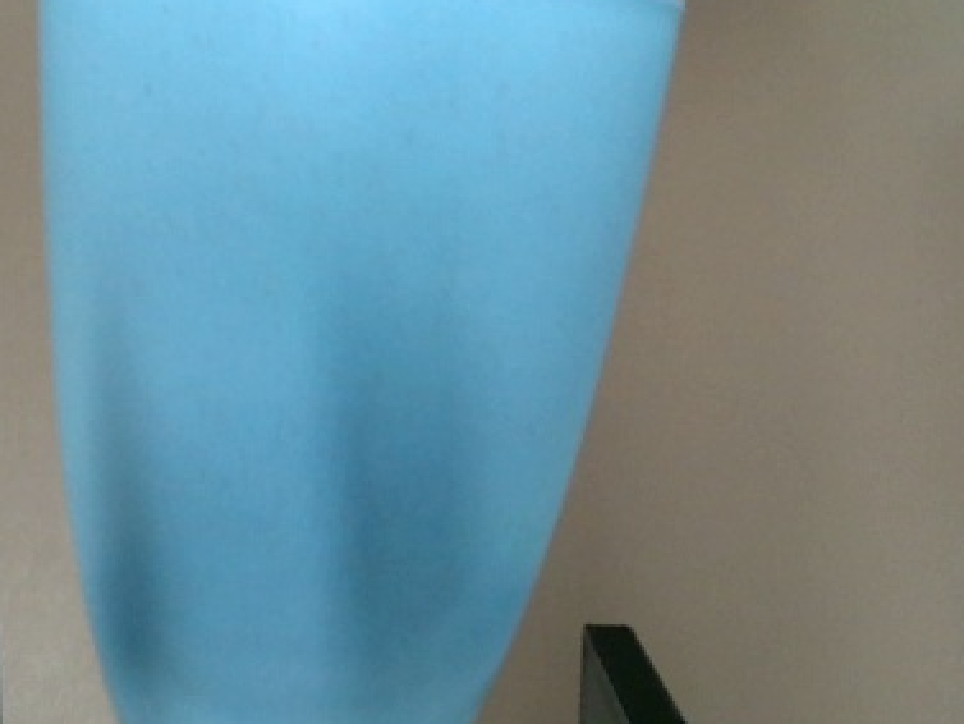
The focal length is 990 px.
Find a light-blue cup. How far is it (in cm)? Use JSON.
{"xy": [351, 165], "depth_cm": 13.2}
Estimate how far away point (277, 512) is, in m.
0.153
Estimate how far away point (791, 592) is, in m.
0.501
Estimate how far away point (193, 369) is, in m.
0.148
